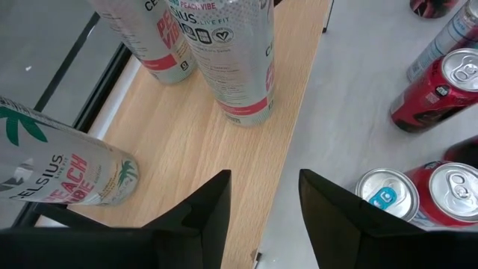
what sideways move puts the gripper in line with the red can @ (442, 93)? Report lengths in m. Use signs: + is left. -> -0.214
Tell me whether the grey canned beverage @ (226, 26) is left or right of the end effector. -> left
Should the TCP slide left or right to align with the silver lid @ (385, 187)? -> right
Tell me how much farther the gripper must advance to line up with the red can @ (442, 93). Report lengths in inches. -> 6.8
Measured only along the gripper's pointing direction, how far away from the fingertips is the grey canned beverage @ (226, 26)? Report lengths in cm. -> 3.0
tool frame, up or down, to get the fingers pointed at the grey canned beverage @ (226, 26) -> up
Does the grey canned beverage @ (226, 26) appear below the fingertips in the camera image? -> no
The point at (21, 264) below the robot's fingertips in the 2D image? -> yes
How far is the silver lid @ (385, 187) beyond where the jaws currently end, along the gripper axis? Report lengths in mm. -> 95
